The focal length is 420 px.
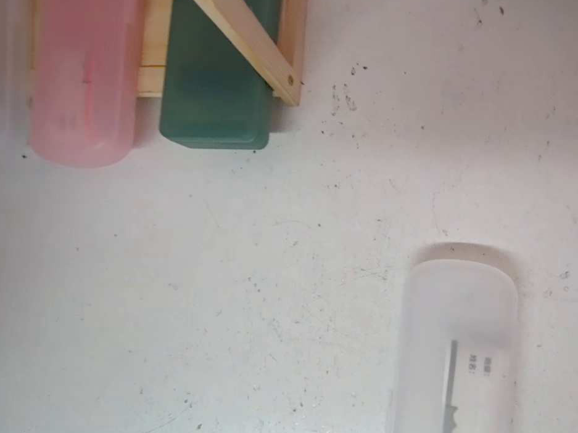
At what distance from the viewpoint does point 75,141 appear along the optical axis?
348mm

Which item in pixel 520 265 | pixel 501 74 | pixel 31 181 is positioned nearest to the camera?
pixel 520 265

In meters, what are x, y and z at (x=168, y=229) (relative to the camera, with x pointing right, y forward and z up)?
(-0.091, 0.356, -0.011)

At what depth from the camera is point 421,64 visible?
29.9 centimetres

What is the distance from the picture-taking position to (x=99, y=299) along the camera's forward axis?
0.37 m

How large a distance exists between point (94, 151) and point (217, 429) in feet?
0.69

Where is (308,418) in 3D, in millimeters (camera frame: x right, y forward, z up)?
(15, 291, -134)

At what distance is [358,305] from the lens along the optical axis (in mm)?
290

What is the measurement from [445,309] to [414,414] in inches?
2.67

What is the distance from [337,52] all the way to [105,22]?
0.17 meters

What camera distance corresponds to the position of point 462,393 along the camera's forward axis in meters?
0.24

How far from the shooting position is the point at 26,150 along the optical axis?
420 millimetres

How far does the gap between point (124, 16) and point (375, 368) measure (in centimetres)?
30.5

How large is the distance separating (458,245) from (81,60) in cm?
30.4

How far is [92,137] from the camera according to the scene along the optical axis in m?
0.34

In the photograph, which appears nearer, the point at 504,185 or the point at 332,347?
the point at 504,185

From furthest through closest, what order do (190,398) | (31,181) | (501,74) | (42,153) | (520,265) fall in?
(31,181)
(42,153)
(190,398)
(501,74)
(520,265)

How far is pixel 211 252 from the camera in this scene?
339mm

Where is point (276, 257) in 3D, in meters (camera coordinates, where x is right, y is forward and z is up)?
(-0.007, 0.319, -0.029)

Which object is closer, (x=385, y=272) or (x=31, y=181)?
(x=385, y=272)

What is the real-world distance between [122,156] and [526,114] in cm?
30.1

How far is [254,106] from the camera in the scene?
29.3cm
